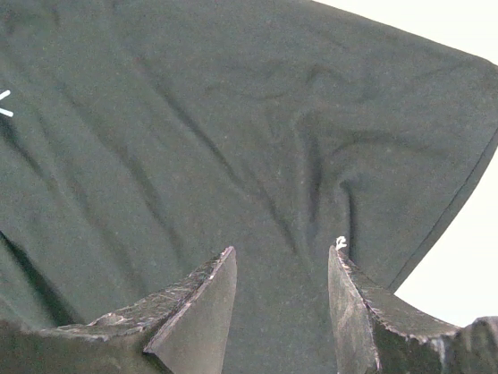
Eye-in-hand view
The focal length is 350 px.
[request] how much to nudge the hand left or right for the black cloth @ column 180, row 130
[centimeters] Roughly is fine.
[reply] Should be 9 cm left.
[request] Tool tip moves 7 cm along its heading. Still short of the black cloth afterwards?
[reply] yes
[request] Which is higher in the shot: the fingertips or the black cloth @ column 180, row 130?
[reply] In the shot, the black cloth @ column 180, row 130 appears higher than the fingertips.
